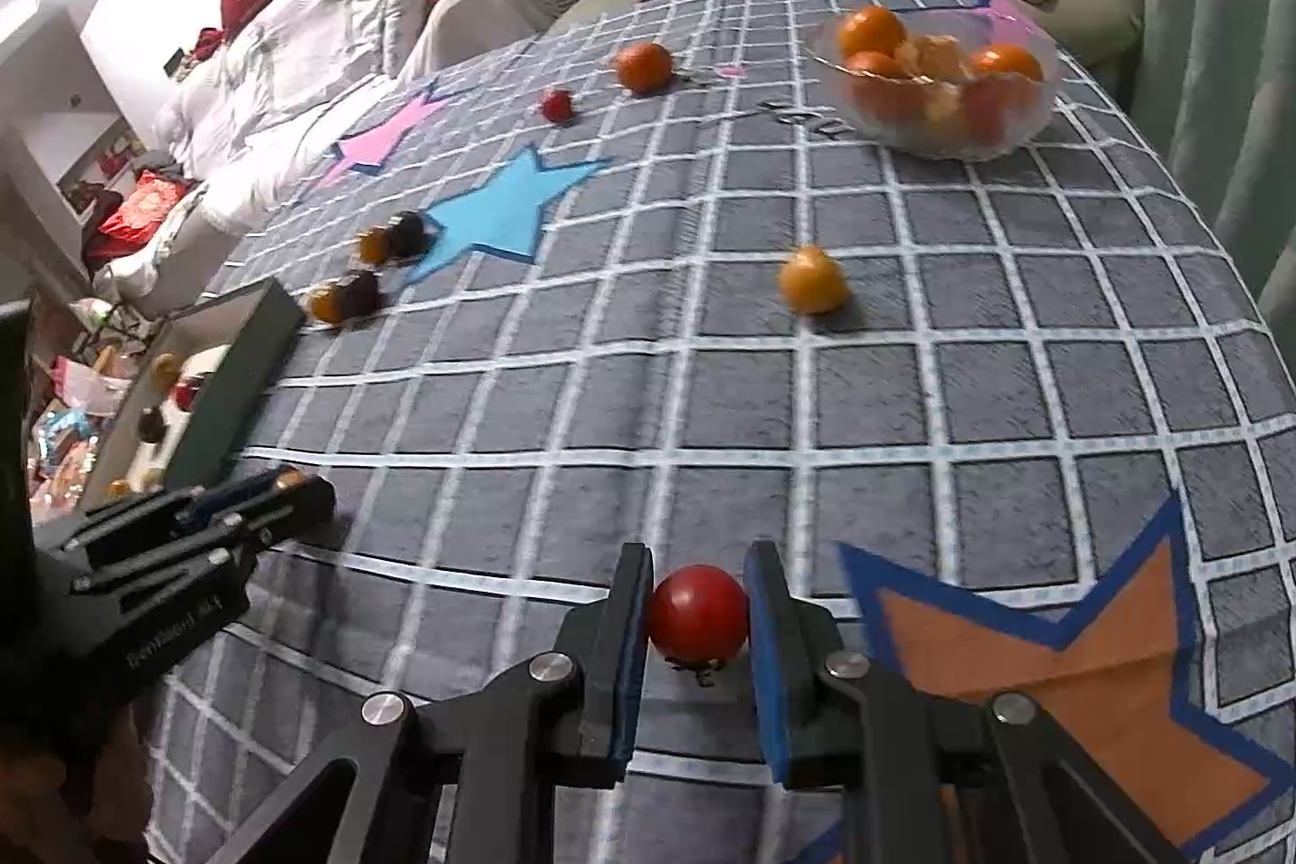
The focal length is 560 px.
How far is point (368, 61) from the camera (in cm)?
123.1
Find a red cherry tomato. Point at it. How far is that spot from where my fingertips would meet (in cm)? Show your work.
Where the fingertips would meet: at (698, 576), depth ≈ 12.9 cm
Red cherry tomato: at (698, 611), depth ≈ 9.9 cm
Forward = object depth − fingertip depth = 9.9 − 12.9 = -3.0 cm
Right of the fingertips ≈ 0.0 cm
Down from the fingertips ≈ -0.2 cm
Straight-line distance = √(forward² + right² + down²) = √((-3.0)² + 0.0² + (-0.2)²) = 3.0 cm
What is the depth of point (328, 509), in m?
0.177
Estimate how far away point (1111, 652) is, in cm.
10.2
